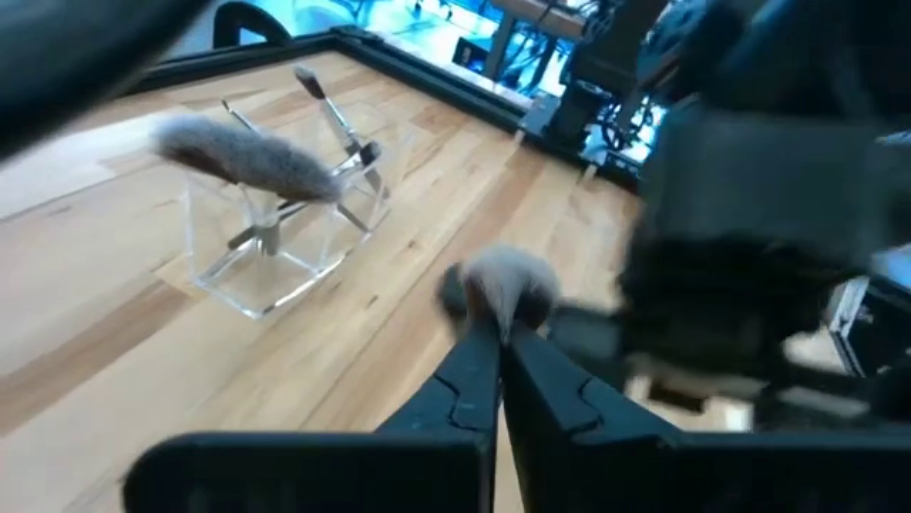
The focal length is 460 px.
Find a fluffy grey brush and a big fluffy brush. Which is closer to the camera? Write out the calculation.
Fluffy grey brush: pixel (510, 284), depth ≈ 11.4 cm
Big fluffy brush: pixel (229, 151), depth ≈ 19.2 cm
Comparison: 11.4 < 19.2
Closer to the camera: fluffy grey brush
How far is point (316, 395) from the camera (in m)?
0.261
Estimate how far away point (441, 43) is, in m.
3.476
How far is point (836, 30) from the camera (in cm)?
12.0
